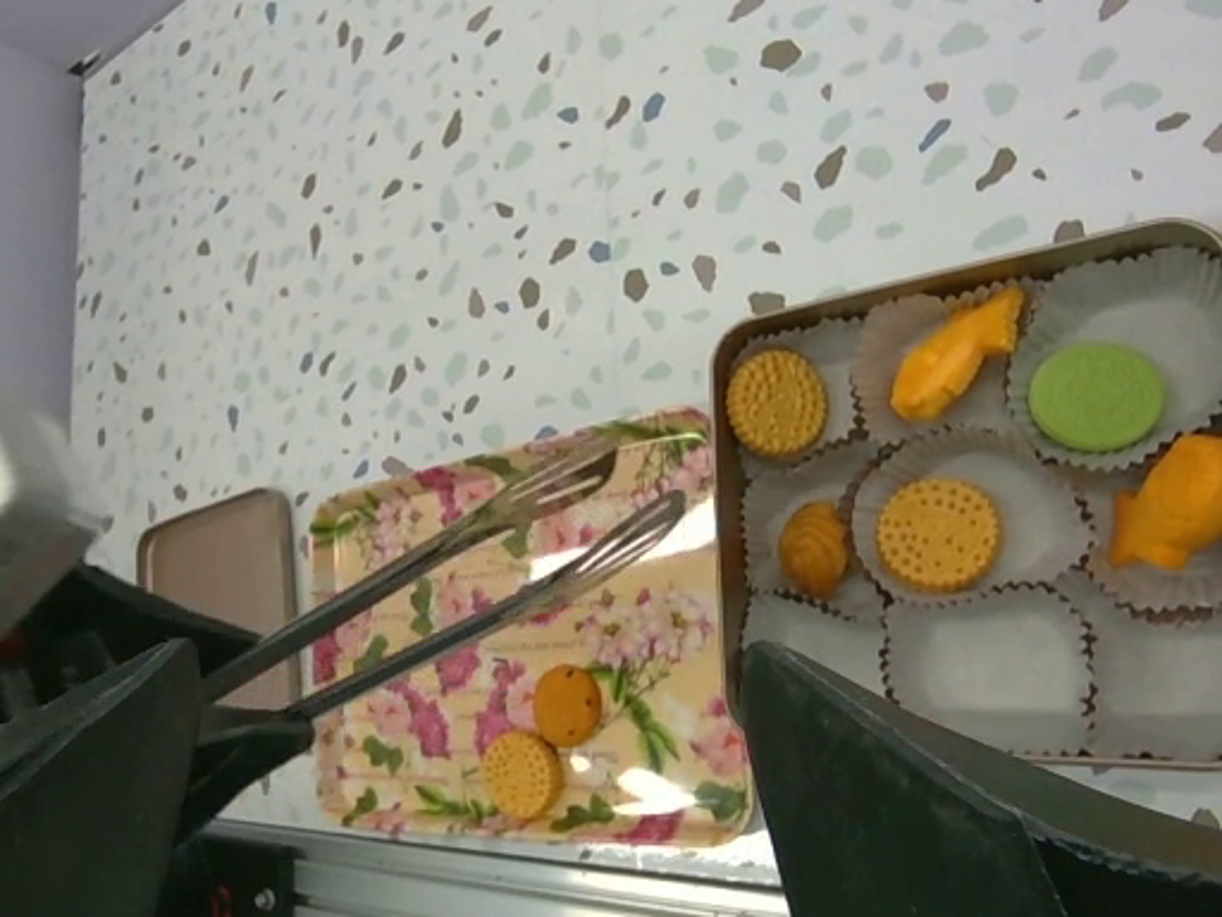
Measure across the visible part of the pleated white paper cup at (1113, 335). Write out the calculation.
Actual size ~ 7.8 cm
Opposite edges: (1113, 261), (1113, 469)
Size in pixels = 469 - 261 = 208 px
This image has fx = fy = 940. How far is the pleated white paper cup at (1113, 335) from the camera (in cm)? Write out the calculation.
Distance = focal length * actual size / size in pixels = 940 * 7.8 / 208 = 35.2 cm
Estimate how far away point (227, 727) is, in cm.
28.5
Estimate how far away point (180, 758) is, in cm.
14.1
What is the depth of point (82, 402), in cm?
88.2
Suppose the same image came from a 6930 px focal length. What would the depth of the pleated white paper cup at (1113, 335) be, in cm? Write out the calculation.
Distance = focal length * actual size / size in pixels = 6930 * 7.8 / 208 = 259.9 cm
